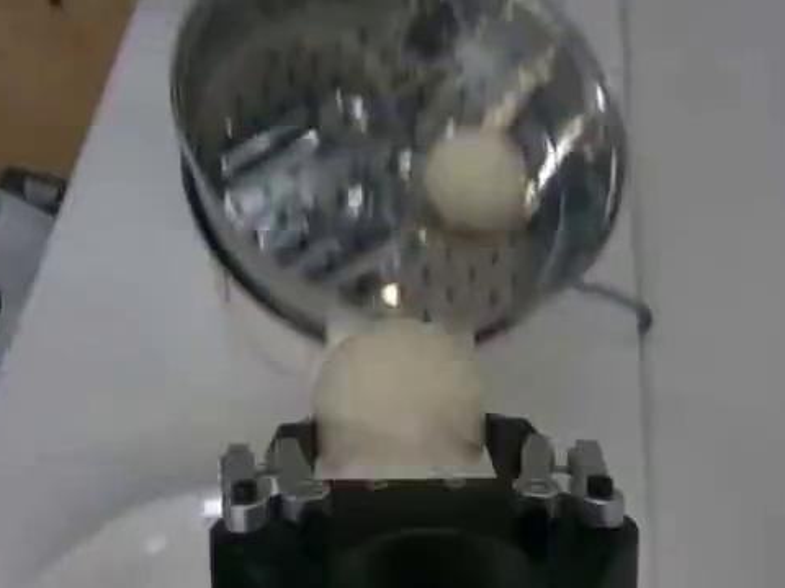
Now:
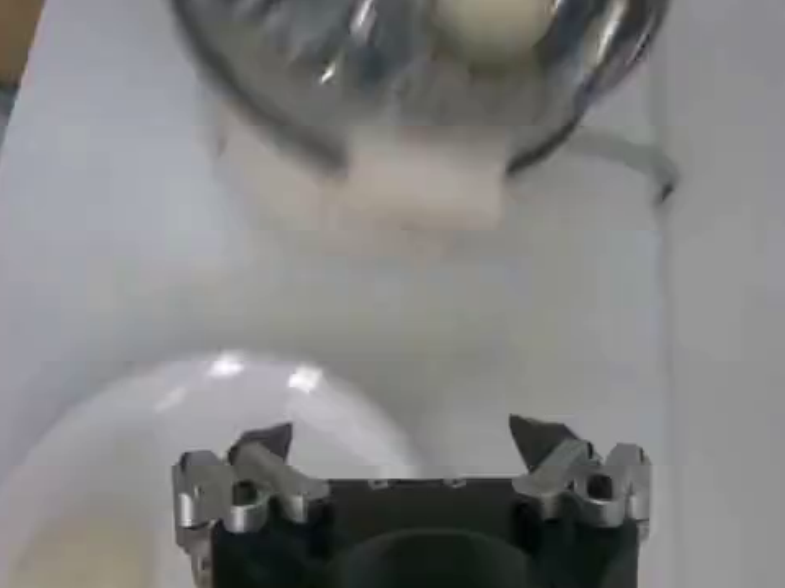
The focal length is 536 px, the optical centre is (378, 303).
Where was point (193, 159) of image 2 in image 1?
[205, 296]
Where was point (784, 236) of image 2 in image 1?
[768, 367]
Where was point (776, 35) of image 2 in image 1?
[755, 172]
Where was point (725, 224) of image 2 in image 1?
[709, 356]
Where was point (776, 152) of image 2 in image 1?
[758, 285]
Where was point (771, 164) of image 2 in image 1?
[753, 296]
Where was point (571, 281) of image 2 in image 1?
[557, 415]
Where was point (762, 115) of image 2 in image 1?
[744, 248]
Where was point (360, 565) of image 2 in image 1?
on the gripper
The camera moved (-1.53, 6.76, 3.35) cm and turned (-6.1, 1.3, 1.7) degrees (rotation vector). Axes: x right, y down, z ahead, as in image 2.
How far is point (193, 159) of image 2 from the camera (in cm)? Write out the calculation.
In image 1: (205, 296)
Lens distortion: small
With the camera's turn undone = (205, 296) rotated by (6.1, -1.3, -1.7) degrees = (189, 244)
Disparity in y = 244 - 159 = 85 px
Pixels from centre = 244 - 303 = -59 px
Depth = (focal length * move down - pixels from centre * move ahead) / disparity = (536 * 6.76 - (-59) * 3.35) / 85 = (3623.36 - (-197.65)) / 85 = 3821.01 / 85 = 45.0 cm
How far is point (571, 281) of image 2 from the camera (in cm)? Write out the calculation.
In image 1: (557, 415)
Lens distortion: small
With the camera's turn undone = (557, 415) rotated by (6.1, -1.3, -1.7) degrees = (543, 351)
Disparity in y = 351 - 281 = 70 px
Pixels from centre = 351 - 303 = 48 px
Depth = (focal length * move down - pixels from centre * move ahead) / disparity = (536 * 6.76 - 48 * 3.35) / 70 = (3623.36 - 160.8) / 70 = 3462.56 / 70 = 49.5 cm
